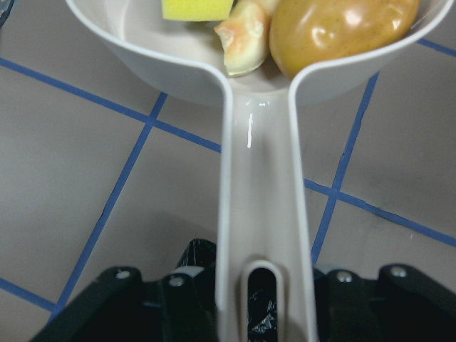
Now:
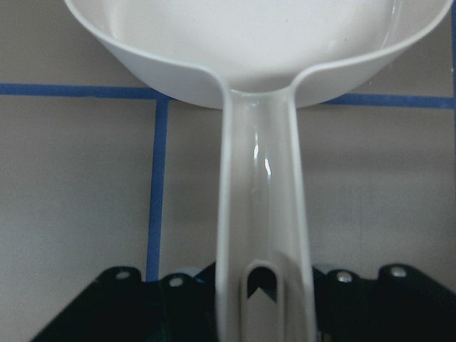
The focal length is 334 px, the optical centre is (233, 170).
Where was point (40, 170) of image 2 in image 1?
out of view
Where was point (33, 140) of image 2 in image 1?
out of view
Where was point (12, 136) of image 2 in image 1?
out of view
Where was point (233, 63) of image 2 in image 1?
out of view
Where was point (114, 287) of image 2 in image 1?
on the gripper
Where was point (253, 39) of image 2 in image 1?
out of view
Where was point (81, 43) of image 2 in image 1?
out of view
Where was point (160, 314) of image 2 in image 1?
on the gripper
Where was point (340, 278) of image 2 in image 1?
on the gripper
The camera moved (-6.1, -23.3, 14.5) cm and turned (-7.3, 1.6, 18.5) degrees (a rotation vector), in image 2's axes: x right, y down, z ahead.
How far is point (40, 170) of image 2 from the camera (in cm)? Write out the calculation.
In image 1: out of view, so can't triangulate
Depth ≈ 26.3 cm
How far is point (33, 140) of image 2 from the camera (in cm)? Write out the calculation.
In image 1: out of view, so can't triangulate
Depth ≈ 26.5 cm
